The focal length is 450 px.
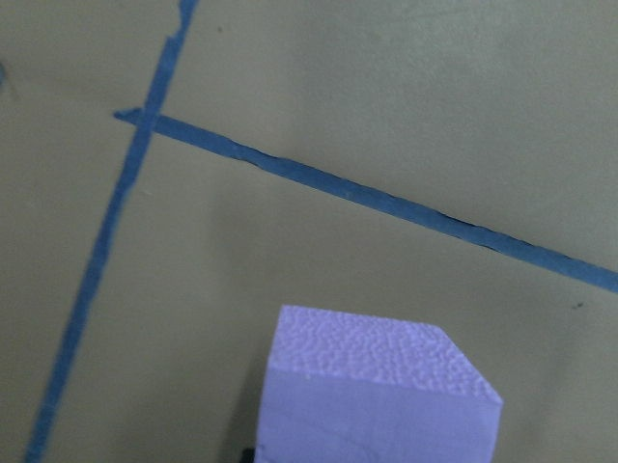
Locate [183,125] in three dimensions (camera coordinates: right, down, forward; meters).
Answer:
(-0.067, -0.056, 0.238)

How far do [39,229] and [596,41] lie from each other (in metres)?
0.310

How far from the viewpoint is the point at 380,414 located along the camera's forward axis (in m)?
0.125

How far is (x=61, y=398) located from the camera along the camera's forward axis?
240 mm

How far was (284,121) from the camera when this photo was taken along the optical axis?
0.774 feet

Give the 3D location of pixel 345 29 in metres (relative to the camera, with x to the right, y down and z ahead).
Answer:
(0.018, -0.106, 0.235)

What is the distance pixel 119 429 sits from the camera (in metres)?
0.238

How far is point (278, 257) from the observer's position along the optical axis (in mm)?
236

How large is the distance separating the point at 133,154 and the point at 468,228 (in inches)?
7.13

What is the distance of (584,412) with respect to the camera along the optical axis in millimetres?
229

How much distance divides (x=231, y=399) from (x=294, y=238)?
3.61 inches

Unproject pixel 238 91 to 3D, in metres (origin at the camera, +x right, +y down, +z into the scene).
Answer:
(-0.038, -0.074, 0.237)

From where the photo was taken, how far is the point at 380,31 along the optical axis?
0.234 meters

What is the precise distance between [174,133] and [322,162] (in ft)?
0.263

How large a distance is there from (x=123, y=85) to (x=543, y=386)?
0.272m

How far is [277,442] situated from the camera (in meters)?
0.125

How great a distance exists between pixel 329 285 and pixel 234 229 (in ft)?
0.193

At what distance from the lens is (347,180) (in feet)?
0.769
